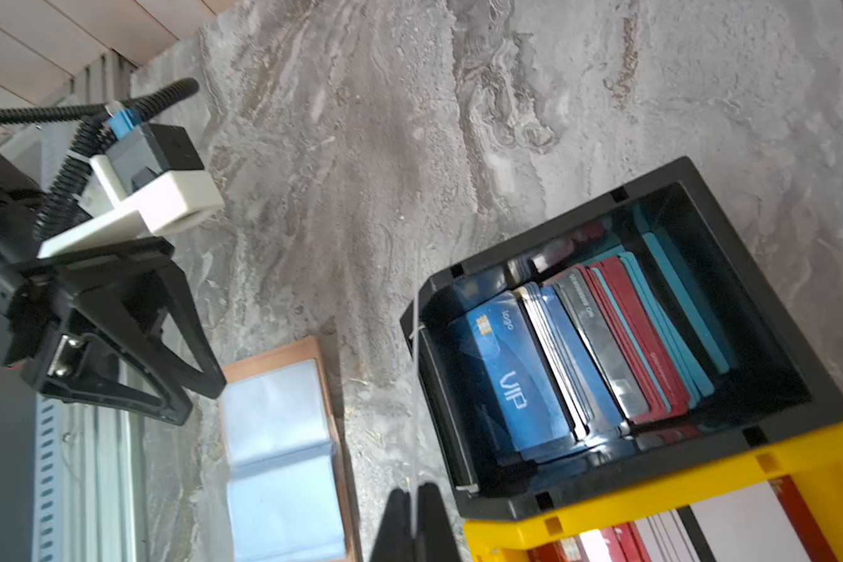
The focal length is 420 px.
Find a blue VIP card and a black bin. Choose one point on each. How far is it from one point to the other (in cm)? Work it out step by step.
Blue VIP card: at (509, 377), depth ≈ 26.6 cm
Black bin: at (780, 369), depth ≈ 18.2 cm
Gap across the image ≈ 10.1 cm
Depth gap = 26.6 - 18.2 = 8.4 cm
Straight-line distance = √(gap across the image² + depth gap²) = √(10.1² + 8.4²) = 13.1 cm
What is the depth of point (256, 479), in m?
0.32
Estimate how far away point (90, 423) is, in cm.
41.4
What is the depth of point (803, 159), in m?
0.25
